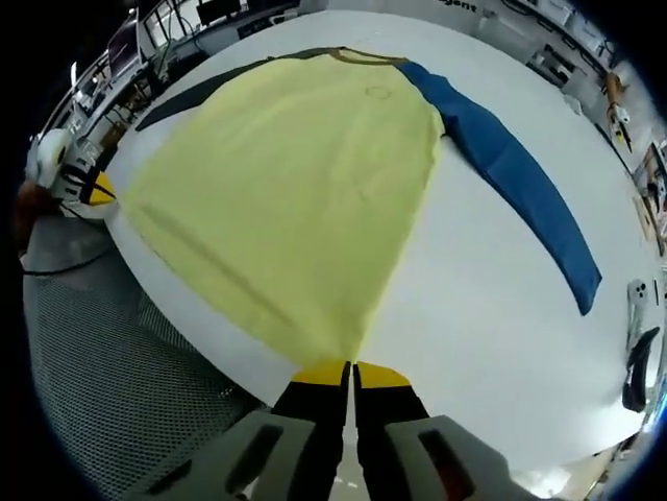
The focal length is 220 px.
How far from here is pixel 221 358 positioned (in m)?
0.133

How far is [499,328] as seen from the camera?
0.449 feet

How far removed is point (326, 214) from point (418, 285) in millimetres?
85

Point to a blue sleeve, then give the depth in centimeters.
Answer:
(516,172), 17.7 centimeters

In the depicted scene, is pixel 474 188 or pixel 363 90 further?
pixel 363 90

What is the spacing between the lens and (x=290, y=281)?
14.9cm

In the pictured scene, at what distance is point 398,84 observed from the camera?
8.48 inches

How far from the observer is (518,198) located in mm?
168

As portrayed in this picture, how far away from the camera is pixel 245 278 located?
0.150 m

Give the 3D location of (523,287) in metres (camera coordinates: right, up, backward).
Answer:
(0.155, -0.023, -0.145)

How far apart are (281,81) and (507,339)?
39.4 centimetres

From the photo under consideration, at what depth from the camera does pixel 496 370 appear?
0.127 metres

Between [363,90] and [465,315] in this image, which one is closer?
[465,315]

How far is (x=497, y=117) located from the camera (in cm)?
21.0

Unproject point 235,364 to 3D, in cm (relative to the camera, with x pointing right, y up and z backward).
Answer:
(-8.0, -7.4, -13.2)

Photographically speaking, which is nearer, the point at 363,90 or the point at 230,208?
the point at 230,208

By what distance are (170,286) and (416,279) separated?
20.5 cm

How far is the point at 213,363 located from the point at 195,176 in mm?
183
